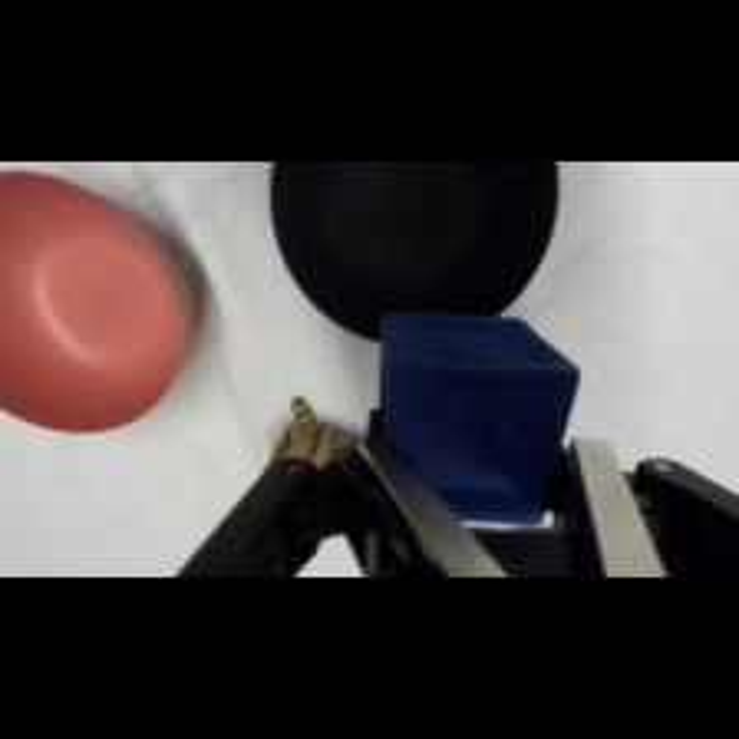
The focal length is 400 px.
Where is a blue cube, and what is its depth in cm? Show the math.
Pixel: (480, 410)
Edge pixels: (387, 416), (565, 423)
Size in pixels = sqrt((565 - 387)^2 + (423 - 416)^2) = 178 px
True size ≈ 5.1 cm
Distance from the camera = focal length * true size / size in pixels = 400 * 5.1 / 178 = 11.5 cm
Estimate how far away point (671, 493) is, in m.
0.10
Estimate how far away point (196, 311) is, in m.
0.32
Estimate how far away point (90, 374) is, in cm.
32.9
